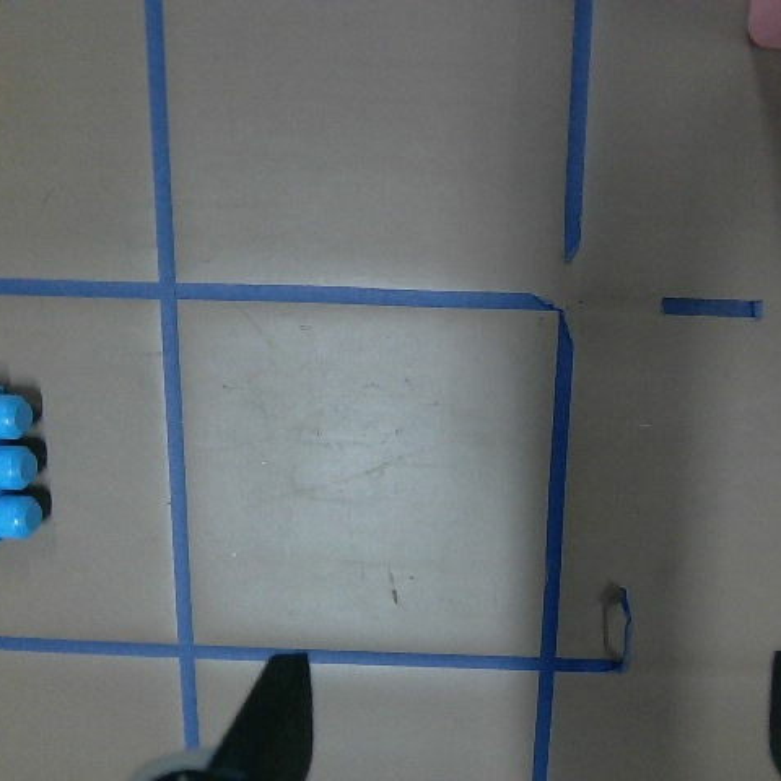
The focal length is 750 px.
<question>Is the blue block at (0, 467) right of the gripper or left of it?</question>
<answer>Left</answer>
<question>How far forward of the tool tip is the blue block at (0, 467), along the tool axis?</question>
<answer>28.7 cm</answer>
